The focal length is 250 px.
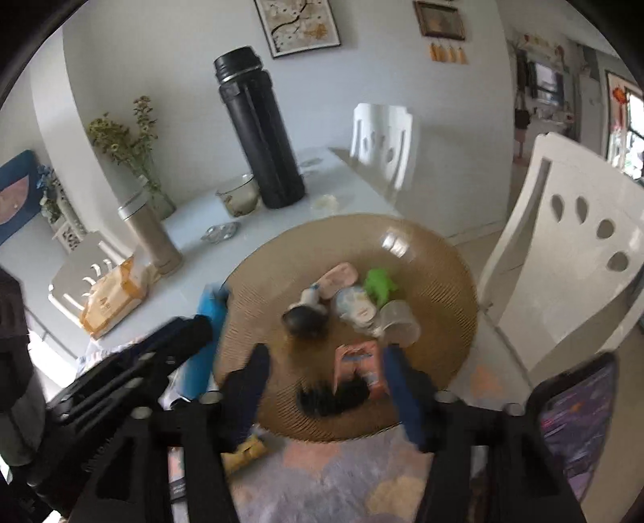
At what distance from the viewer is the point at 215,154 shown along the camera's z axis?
0.785 meters

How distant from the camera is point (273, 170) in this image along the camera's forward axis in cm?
46.9

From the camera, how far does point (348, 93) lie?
0.737 metres

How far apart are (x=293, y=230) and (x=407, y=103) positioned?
0.920 meters

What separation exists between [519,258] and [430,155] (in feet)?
2.980

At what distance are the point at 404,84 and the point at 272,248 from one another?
3.160ft

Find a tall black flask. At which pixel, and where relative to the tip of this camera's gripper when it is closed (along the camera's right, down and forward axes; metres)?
(261, 132), offset (-0.123, -0.333, 0.274)

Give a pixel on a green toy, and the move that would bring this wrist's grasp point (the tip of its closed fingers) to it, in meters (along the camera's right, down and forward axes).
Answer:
(380, 284), offset (0.063, -0.039, 0.149)

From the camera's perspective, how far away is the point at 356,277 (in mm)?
310

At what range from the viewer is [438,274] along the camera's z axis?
0.234m

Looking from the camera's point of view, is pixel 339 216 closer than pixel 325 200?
Yes

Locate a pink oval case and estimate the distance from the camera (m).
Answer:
[341,277], 0.314 m

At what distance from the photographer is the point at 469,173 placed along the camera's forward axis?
1055mm

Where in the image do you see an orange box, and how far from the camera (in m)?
(358, 365), 0.217 m

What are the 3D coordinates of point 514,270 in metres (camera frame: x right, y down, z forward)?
(1.117, -0.090, 1.144)

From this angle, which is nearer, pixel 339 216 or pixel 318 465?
pixel 318 465

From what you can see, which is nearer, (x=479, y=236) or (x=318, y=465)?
(x=318, y=465)

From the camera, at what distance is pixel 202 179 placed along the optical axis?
833 mm

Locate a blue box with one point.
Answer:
[202, 353]

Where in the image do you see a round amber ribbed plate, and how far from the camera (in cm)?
[438, 261], 23.3 cm

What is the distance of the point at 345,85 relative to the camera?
0.712 metres

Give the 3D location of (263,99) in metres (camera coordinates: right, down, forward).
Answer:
(-0.115, -0.352, 0.360)

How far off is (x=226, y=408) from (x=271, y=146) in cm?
48.1
